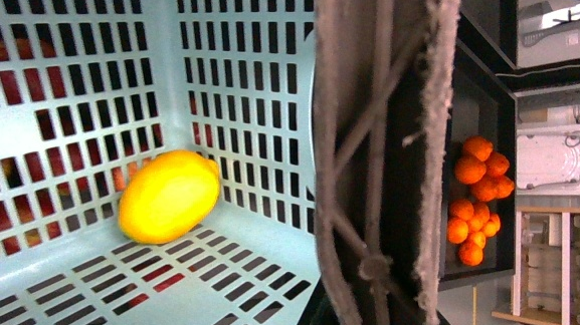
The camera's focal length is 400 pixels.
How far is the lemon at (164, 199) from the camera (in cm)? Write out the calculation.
Physical span ≈ 4.7 cm
Edges: (125, 234), (210, 160)
Span in the image = √((210 − 125)² + (234 − 160)²) = 113 px
Depth = focal length × physical span / span in the image = 400 × 4.7 / 113 = 16.6 cm
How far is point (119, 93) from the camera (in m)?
0.16
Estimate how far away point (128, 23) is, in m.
0.16
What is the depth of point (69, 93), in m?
0.15
